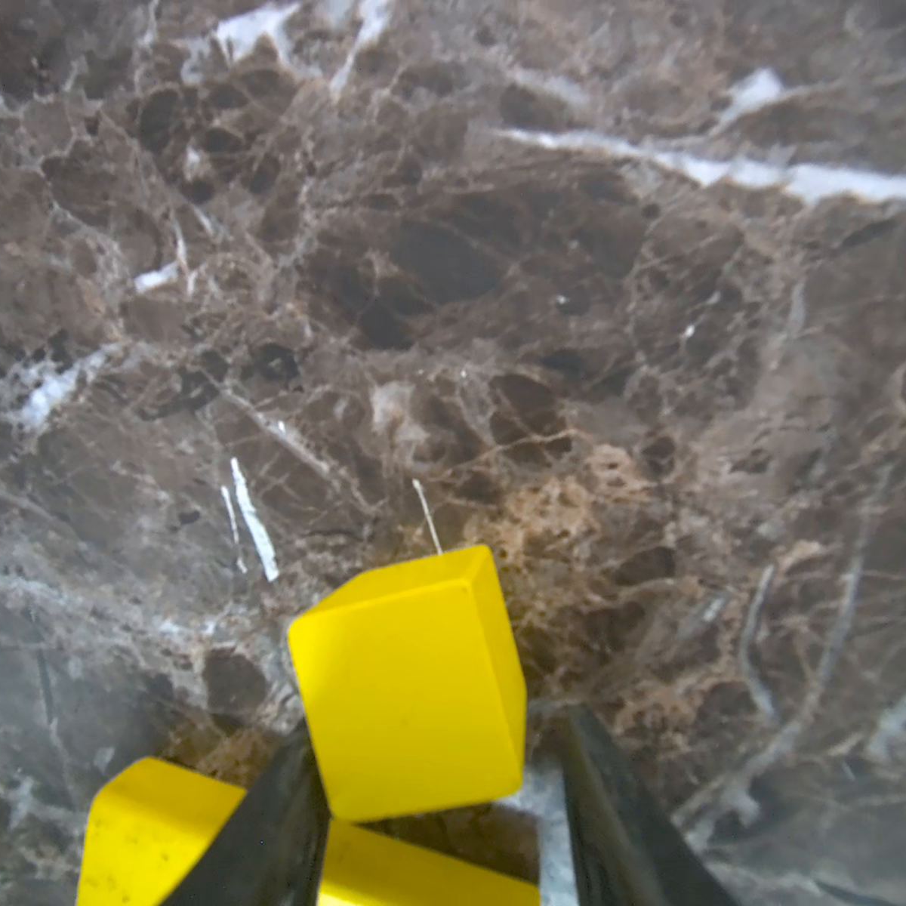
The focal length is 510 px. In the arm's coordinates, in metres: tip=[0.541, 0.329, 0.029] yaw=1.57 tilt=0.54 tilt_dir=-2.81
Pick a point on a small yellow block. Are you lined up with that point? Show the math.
Small yellow block: pixel (405, 655)
Spot straight below the gripper: (447, 738)
Offset right in the picture ≈ -0.002 m
Offset up in the picture ≈ 0.021 m
Picture right, in the arm's axes = (cos(yaw), sin(yaw)) = (cos(1.57), sin(1.57)) = (0.001, 1.000)
Picture up, in the arm's axes = (-sin(yaw), cos(yaw)) = (-1.000, 0.001)
Move = offset right * picture right + offset up * picture up = -0.002 * (0.001, 1.000) + 0.021 * (-1.000, 0.001) = (-0.021, -0.002) m
Target = tip + move = (0.541, 0.329) + (-0.021, -0.002) = (0.520, 0.327) m
Length of the move = sqrt((-0.021)^2 + (-0.002)^2) = 0.021 m
Lined up (within 0.02 m)? 0.021 >= 0.02, so no
